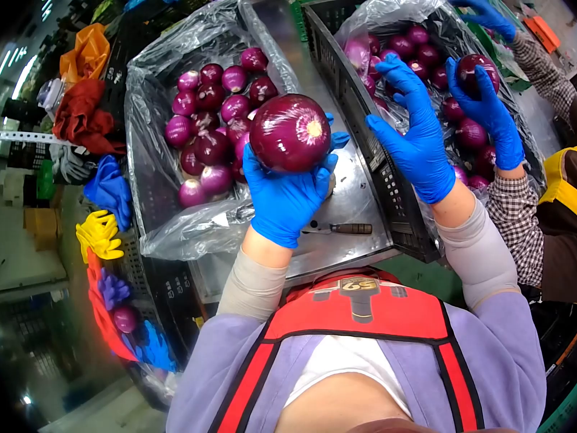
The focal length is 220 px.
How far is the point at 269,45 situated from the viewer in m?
0.343

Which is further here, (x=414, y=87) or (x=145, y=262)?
(x=145, y=262)

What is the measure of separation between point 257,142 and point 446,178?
0.700ft

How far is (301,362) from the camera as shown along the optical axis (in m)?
0.188

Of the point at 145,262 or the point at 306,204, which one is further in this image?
the point at 145,262

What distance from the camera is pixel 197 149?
17.71 inches

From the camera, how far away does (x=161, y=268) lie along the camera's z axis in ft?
1.665

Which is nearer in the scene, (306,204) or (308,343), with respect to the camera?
(308,343)

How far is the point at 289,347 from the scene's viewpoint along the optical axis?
202 mm

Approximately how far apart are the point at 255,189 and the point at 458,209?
0.250 metres

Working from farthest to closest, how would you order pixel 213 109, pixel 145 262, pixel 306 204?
pixel 213 109 → pixel 145 262 → pixel 306 204

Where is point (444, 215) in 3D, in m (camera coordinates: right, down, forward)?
(0.188, 0.000, 0.220)

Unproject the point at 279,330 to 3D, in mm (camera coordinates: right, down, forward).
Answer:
(-11, 131, 232)

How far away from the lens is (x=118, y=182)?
448mm

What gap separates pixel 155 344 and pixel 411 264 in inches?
61.02

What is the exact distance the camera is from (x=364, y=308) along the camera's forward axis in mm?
238

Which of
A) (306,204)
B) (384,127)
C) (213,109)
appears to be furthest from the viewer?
(213,109)

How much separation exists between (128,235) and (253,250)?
397 millimetres

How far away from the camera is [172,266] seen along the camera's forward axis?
55.0 centimetres

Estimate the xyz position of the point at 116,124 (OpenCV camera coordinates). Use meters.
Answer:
(-0.458, -0.239, 0.419)

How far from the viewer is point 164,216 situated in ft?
1.560

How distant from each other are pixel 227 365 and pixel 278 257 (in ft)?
0.539

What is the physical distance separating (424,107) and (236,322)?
36.9 centimetres
